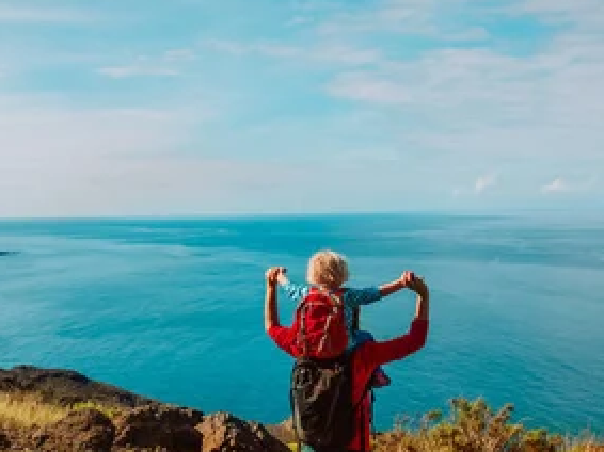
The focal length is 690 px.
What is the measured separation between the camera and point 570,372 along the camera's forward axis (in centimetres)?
3783

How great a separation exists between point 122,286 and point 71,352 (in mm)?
32537

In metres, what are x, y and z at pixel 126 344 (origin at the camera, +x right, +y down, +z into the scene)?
(-12.84, 8.77, 49.22)

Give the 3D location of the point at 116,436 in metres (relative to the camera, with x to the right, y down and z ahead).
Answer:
(-2.38, 2.70, 8.46)

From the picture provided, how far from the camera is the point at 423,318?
13.5 feet

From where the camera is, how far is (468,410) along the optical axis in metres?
8.69

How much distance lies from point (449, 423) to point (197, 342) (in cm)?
4180

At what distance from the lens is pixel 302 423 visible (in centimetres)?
398

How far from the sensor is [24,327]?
2170 inches

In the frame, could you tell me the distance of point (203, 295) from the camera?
230 ft

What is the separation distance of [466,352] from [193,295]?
3514 centimetres

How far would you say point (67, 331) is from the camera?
176ft

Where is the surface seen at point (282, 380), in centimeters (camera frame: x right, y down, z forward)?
(-116, 937, 4037)

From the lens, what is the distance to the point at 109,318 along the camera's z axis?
58759 mm

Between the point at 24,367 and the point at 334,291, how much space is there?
23156mm

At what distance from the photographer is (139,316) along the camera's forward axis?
5961cm

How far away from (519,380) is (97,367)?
84.6 ft
